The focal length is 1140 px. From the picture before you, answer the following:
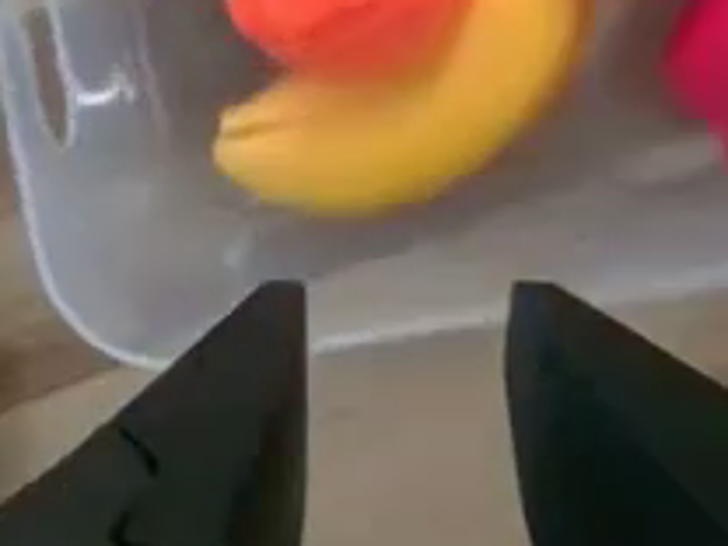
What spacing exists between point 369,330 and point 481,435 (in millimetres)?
38

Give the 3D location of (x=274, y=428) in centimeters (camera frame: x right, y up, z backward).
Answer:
(-0.6, -1.0, -7.9)

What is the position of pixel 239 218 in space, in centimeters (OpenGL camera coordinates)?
(-3.0, 1.4, -27.6)

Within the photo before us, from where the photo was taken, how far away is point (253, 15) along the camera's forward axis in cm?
23.2

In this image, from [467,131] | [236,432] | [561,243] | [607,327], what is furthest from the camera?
[561,243]

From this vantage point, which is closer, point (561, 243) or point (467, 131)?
point (467, 131)

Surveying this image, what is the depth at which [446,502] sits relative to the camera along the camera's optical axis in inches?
11.49

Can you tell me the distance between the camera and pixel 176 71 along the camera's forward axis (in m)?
0.27

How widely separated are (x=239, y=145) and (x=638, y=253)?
102 millimetres

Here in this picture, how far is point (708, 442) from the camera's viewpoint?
0.08 metres

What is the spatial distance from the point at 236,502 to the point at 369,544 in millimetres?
234

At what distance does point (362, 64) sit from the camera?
0.23 meters

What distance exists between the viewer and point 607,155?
10.80 inches

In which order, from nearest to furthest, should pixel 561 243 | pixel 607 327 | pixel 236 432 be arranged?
pixel 236 432 → pixel 607 327 → pixel 561 243

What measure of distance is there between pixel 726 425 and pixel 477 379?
0.21 metres

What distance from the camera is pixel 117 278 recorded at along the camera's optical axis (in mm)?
279

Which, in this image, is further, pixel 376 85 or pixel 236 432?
pixel 376 85

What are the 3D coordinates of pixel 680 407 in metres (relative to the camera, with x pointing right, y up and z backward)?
(0.022, -0.009, -0.081)

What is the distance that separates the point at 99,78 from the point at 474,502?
0.14 metres

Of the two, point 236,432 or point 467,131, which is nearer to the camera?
point 236,432

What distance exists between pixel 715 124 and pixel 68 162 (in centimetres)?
15.0

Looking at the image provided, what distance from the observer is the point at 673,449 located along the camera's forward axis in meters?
0.07

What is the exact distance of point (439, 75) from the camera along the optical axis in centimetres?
23.1
